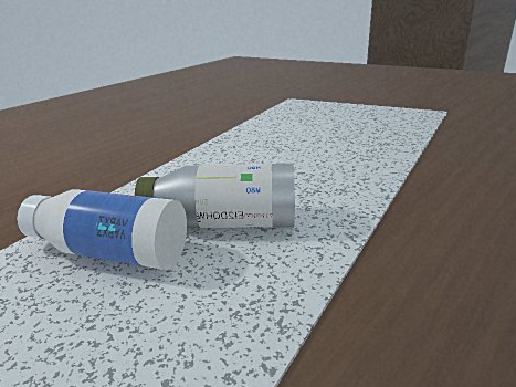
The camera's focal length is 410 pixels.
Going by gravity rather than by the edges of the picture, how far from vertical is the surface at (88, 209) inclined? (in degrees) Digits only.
58
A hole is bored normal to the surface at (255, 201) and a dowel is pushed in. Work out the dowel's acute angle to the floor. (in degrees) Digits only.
16
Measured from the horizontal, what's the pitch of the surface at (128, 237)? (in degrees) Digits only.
68
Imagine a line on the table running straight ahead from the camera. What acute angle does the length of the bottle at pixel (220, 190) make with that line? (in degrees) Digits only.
87
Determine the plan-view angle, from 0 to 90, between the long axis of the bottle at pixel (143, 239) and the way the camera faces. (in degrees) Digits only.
73
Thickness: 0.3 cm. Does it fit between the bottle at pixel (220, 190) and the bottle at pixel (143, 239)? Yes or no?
yes
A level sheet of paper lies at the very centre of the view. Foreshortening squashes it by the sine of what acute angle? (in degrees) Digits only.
26
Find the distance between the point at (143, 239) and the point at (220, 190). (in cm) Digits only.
6.5
